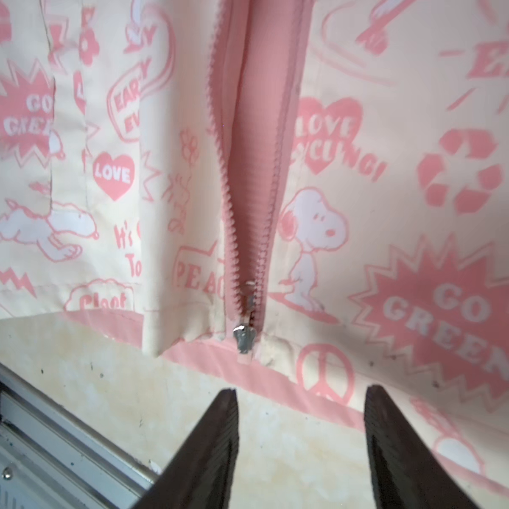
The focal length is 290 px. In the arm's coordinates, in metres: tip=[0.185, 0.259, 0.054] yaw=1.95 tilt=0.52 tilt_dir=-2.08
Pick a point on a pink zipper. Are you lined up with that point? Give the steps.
Pink zipper: at (259, 39)
Going straight down, the gripper lands at: (327, 363)
Error right in the image ≈ -0.027 m
Error up in the image ≈ 0.130 m
Image right, in the arm's axes = (cos(yaw), sin(yaw)) = (cos(1.95), sin(1.95)) = (-0.370, 0.929)
Image up, in the arm's axes = (-sin(yaw), cos(yaw)) = (-0.929, -0.370)
Move = error right × image right + error up × image up = -0.027 × (-0.370, 0.929) + 0.130 × (-0.929, -0.370) = (-0.111, -0.073) m
New position = tip + move = (0.185, 0.259) + (-0.111, -0.073) = (0.074, 0.186) m
Distance to move = √((-0.111)² + (-0.073)²) = 0.133 m
Lined up (within 0.02 m)? 0.133 ≥ 0.02, so no
